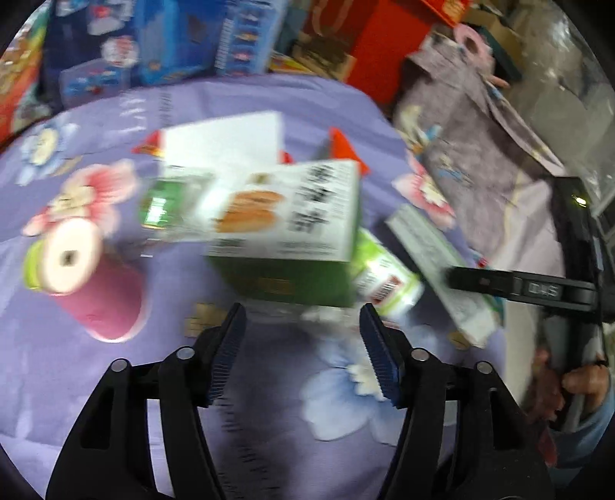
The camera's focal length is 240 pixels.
A string stretched from the spot at pixel (469, 135) to the spot at pixel (489, 158) would measure 10 cm.
The distance between the lens and the spot at pixel (469, 135) is 54 cm.
Of the spot at pixel (112, 186) and the spot at pixel (489, 158), the one farther from the camera is the spot at pixel (489, 158).
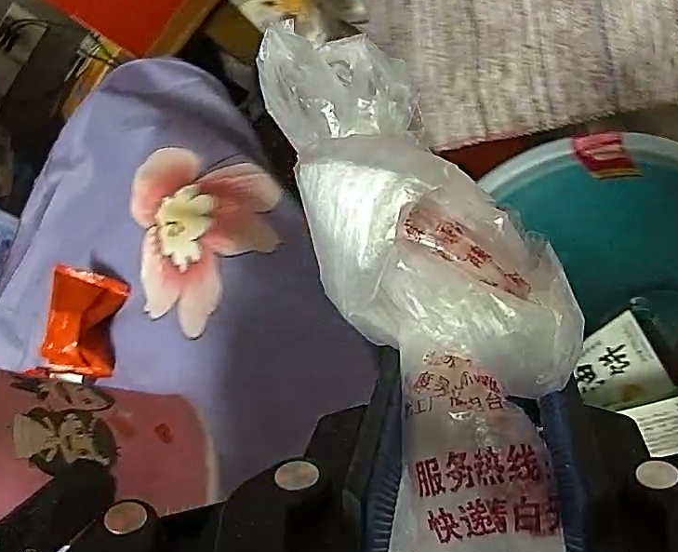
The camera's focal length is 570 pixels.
A string stretched from the spot at pixel (453, 355) to the spot at pixel (448, 127) would measure 28 cm.
The distance between the lens and the spot at pixel (453, 355) is 10 cm.
Of the spot at pixel (269, 545) and the spot at pixel (575, 92), the one farther from the camera is the spot at pixel (575, 92).
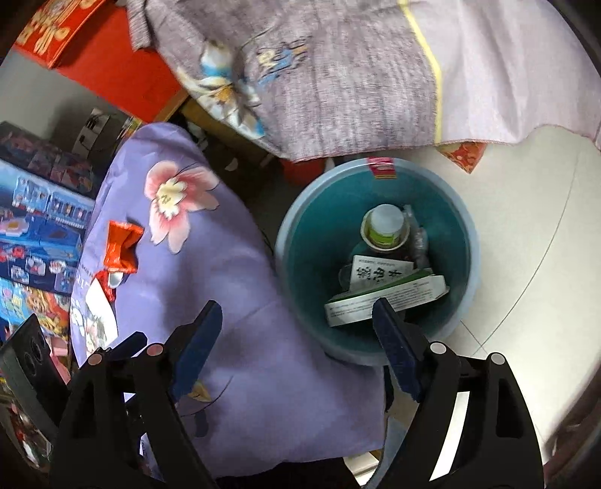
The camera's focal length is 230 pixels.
A string stretched from the spot at pixel (196, 393) to the spot at pixel (138, 284) would measure 21 cm.
The distance between the lens and the spot at pixel (196, 393) is 22 cm.
Of the spot at pixel (216, 275) and the spot at pixel (473, 149), the one farther from the camera is the spot at pixel (473, 149).
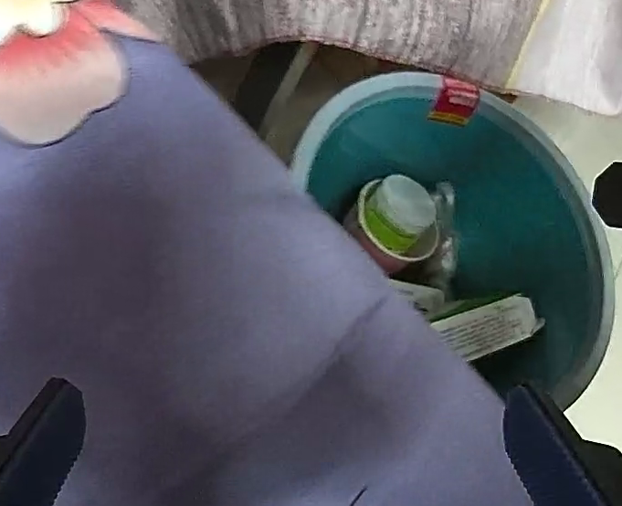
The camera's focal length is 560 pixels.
A string stretched from the spot at pixel (357, 417) to the spot at pixel (246, 241) would measure 7 cm.
The distance between the lens and the spot at pixel (521, 498) is 20 cm.
Of the spot at pixel (579, 357) and the spot at pixel (357, 417), the one farther from the camera is the spot at pixel (579, 357).
